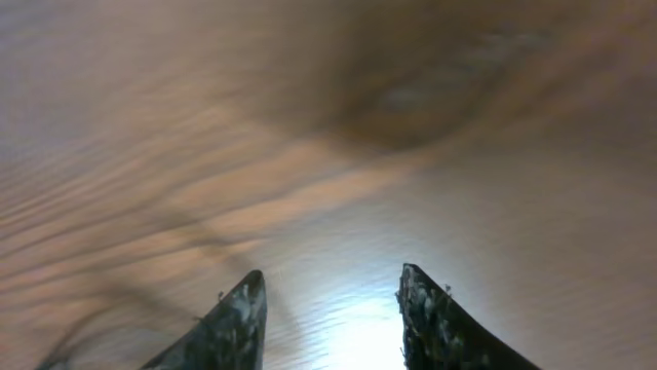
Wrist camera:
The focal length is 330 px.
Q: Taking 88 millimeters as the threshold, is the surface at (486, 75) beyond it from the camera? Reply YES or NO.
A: YES
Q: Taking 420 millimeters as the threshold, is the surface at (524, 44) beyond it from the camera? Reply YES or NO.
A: NO
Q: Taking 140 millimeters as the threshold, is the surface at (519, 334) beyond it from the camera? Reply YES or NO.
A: YES
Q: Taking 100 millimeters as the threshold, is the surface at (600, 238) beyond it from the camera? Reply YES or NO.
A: YES
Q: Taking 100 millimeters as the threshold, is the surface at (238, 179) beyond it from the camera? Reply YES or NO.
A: YES
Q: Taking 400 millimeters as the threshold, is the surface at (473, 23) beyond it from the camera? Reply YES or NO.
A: NO
